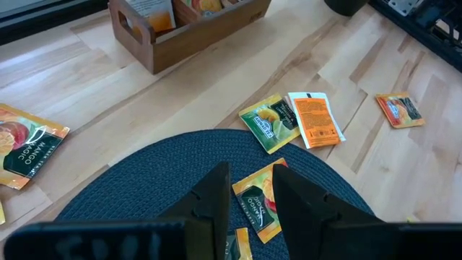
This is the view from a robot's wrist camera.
> Suppose a sound pulse were emitted from the camera. Which would it hit sooner, the orange-red packet at pixel (x=400, y=110) or the orange foil tea packet at pixel (x=32, y=136)? Answer in JSON.
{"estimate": "the orange foil tea packet"}
> Tap the orange-red packet at pixel (x=400, y=110) on its side farthest from the orange foil tea packet at pixel (x=32, y=136). Does it scoot right or left as the camera sees it? Answer in JSON.
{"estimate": "left"}
> If a laser dot intended for the orange-red packet at pixel (x=400, y=110) fell on the yellow packet at pixel (x=268, y=118), would the dot be off to the right or left of where it should be? Answer in JSON.
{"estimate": "left"}
> If the two were slid sideways, each keeping its distance from the camera, until they overlapped in the picture, which of the orange-red packet at pixel (x=400, y=110) or the orange foil tea packet at pixel (x=32, y=136) would be on top? Answer in JSON.
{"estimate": "the orange foil tea packet"}
